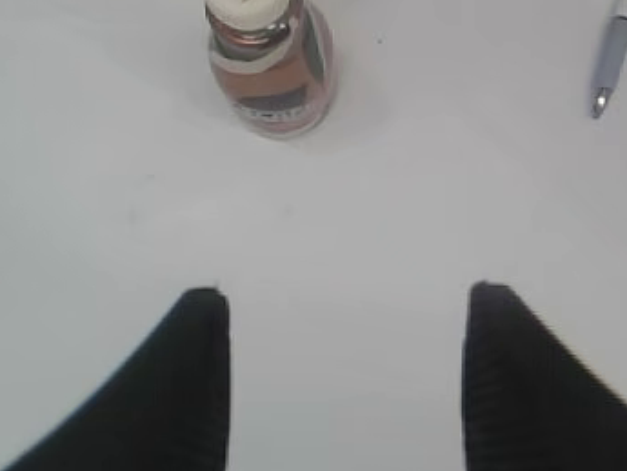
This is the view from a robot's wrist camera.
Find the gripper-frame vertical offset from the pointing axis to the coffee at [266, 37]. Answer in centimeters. 2.2 centimeters down
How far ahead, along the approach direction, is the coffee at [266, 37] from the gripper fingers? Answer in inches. 9.0 inches
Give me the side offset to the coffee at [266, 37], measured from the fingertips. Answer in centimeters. 2.8 centimeters left
